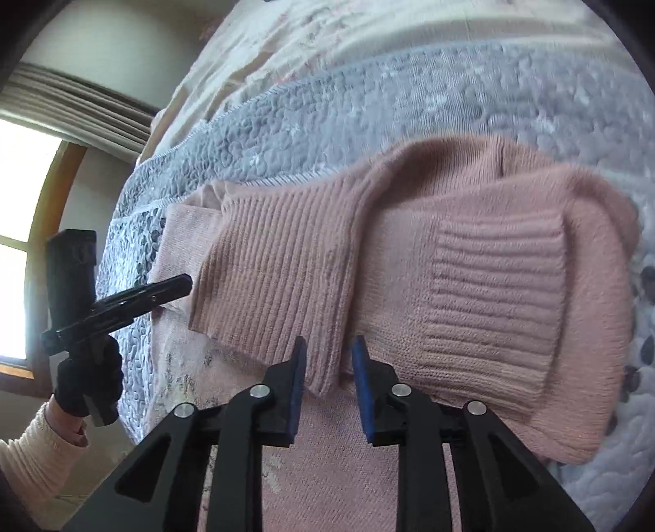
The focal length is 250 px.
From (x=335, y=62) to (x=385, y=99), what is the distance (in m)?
0.111

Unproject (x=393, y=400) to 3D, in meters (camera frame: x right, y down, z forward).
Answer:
(0.022, 0.040, 0.074)

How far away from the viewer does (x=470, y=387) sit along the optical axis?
104mm

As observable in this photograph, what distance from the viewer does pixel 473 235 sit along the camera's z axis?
113 mm

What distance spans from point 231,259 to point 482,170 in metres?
0.217

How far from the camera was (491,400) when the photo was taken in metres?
0.096

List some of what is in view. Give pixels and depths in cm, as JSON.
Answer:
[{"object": "ribbed cuff", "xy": [495, 295], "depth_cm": 10.1}]

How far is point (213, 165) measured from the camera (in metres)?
0.327

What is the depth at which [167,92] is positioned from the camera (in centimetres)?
90.8

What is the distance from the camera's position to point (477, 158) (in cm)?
12.4

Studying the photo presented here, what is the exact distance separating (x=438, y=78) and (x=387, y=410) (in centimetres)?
25.6

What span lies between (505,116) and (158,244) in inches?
19.95

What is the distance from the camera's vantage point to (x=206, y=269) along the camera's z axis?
24.0 cm

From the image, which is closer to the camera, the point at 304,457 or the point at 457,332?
the point at 457,332

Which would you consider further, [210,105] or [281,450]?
[210,105]

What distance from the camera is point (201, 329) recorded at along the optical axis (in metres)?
0.226

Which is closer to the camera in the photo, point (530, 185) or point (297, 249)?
point (530, 185)

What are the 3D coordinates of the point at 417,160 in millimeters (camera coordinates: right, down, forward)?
(58, -77, 144)
